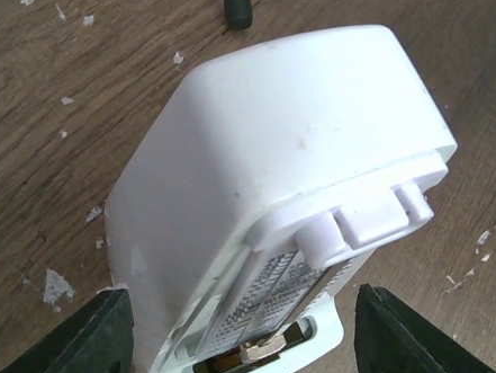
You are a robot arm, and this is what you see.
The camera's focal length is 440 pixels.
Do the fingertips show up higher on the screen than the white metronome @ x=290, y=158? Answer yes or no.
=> no
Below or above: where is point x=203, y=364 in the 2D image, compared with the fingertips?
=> below
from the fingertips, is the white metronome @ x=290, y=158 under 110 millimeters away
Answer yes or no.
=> yes
